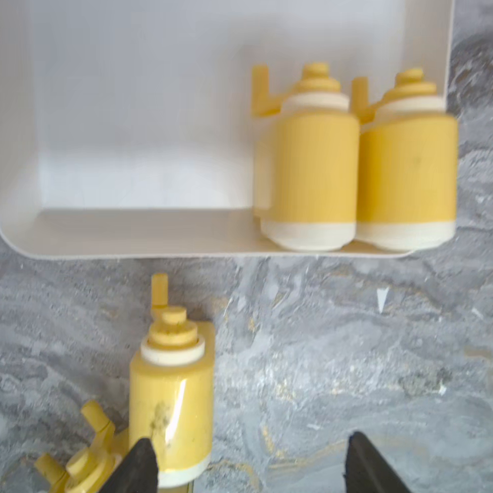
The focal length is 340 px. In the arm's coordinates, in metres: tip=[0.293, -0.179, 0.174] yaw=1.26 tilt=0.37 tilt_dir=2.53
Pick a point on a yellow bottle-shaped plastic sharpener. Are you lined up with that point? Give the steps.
Yellow bottle-shaped plastic sharpener: at (409, 133)
Going straight down, the gripper lands at: (227, 302)
Error right in the image ≈ 0.086 m
Error up in the image ≈ 0.098 m
Image right, in the arm's axes = (cos(yaw), sin(yaw)) = (cos(1.26), sin(1.26)) = (0.306, 0.952)
Image up, in the arm's axes = (-sin(yaw), cos(yaw)) = (-0.952, 0.306)
Move = error right × image right + error up × image up = 0.086 × (0.306, 0.952) + 0.098 × (-0.952, 0.306) = (-0.067, 0.112) m
New position = tip + move = (0.293, -0.179) + (-0.067, 0.112) = (0.226, -0.067) m
Length of the move = √((-0.067)² + 0.112²) = 0.131 m
Lined up (within 0.02 m)? 0.131 ≥ 0.02, so no
